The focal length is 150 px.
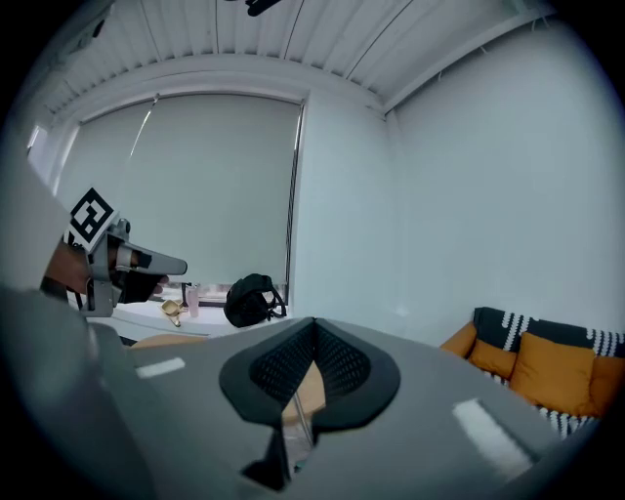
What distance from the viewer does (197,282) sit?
101.8 centimetres

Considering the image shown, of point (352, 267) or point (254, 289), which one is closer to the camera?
point (254, 289)

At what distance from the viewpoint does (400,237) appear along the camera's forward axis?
1.34 meters

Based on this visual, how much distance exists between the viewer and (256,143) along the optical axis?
1.13 m

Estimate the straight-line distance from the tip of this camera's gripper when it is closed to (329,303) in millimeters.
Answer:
1138

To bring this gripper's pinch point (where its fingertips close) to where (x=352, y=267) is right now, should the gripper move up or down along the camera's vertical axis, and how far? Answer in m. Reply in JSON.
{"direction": "down", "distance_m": 0.107}

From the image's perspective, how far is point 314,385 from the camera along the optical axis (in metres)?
0.46

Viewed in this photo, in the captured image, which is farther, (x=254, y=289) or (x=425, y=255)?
(x=425, y=255)

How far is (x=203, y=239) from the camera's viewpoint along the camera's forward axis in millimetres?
1029

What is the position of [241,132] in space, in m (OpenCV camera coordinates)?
(-0.677, -1.068, 1.069)

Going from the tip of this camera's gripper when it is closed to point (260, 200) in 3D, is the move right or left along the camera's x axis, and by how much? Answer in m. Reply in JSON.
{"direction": "left", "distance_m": 0.462}

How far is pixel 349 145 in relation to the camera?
1.19 meters

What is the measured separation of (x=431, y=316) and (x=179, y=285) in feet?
7.18

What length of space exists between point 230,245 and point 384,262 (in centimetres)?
138.1

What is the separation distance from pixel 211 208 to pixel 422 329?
2089 mm

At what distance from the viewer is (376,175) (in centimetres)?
129.9

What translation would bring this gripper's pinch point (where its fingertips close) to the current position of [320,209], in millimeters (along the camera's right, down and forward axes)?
(50, -352, 1011)

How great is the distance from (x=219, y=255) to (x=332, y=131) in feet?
4.82

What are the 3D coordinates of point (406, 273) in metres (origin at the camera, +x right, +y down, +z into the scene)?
(0.877, 0.247, 1.274)

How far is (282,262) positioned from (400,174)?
4.827 feet

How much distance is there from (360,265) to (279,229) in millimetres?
770

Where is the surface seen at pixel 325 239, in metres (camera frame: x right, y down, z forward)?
(0.081, -0.065, 1.137)

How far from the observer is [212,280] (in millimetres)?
1064

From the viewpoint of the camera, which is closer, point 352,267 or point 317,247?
point 317,247

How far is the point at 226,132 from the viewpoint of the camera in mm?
1018
